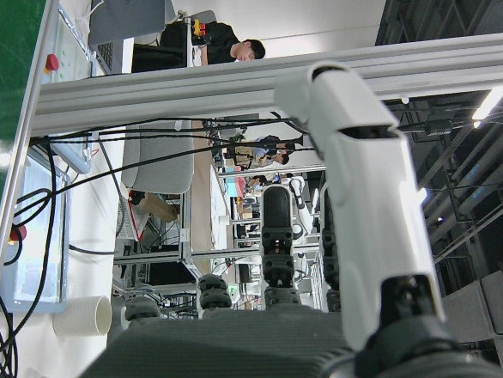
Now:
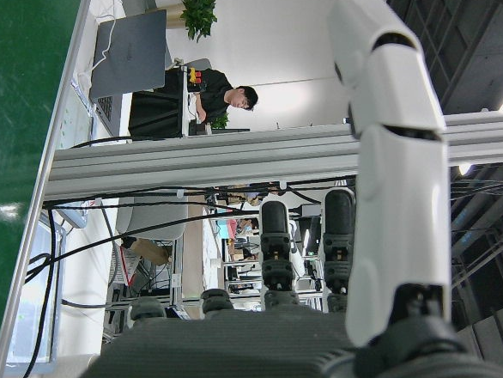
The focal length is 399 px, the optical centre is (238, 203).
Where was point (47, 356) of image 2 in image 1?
[57, 297]
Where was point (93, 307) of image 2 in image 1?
[102, 254]
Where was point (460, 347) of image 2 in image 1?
on the gripper
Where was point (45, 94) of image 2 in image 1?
[31, 10]
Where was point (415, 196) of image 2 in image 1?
moved
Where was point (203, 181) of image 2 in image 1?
[202, 111]
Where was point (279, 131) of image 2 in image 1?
[279, 57]
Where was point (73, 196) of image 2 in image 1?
[70, 129]
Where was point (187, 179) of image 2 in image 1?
[185, 109]
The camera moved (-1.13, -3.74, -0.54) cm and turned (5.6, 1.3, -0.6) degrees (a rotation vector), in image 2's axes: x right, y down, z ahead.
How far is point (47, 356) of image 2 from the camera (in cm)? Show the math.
Same point in image 1: (57, 297)
Lens distortion: small
Corrected for the turn = (57, 297) rotated by (-5.6, -1.3, 0.6) degrees = (39, 338)
Shift in y = 338 - 356 = -18 px
Pixels from centre = 338 - 203 = 135 px
Depth = (focal length × move down - pixels from centre × move ahead) / shift = (399 × (-3.74) - 135 × (-0.54)) / (-18) = (-1492.26 - (-72.9)) / (-18) = -1419.36 / (-18) = 78.9 cm
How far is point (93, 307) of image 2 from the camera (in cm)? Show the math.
Same point in image 1: (102, 254)
Lens distortion: small
Corrected for the turn = (102, 254) rotated by (-5.6, -1.3, 0.6) degrees = (89, 293)
Shift in y = 293 - 307 = -14 px
Pixels from centre = 293 - 203 = 90 px
Depth = (focal length × move down - pixels from centre × move ahead) / shift = (399 × (-3.74) - 90 × (-0.54)) / (-14) = (-1492.26 - (-48.6)) / (-14) = -1443.66 / (-14) = 103.1 cm
